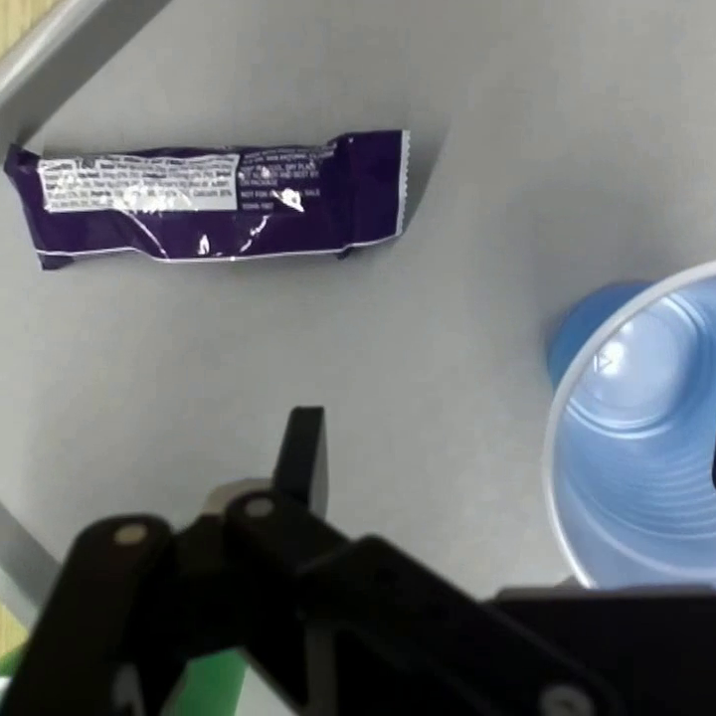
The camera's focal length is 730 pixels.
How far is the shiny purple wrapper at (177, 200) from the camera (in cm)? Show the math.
Physical size: about 13.7 cm
Opposite edges: (22, 205), (405, 195)
Size in pixels = sqrt((405 - 22)^2 + (205 - 195)^2) = 383 px
Distance from the camera = focal length * physical size / size in pixels = 730 * 13.7 / 383 = 26.1 cm
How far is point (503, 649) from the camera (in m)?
0.08
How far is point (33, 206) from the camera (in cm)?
26.2
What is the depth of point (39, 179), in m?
0.26
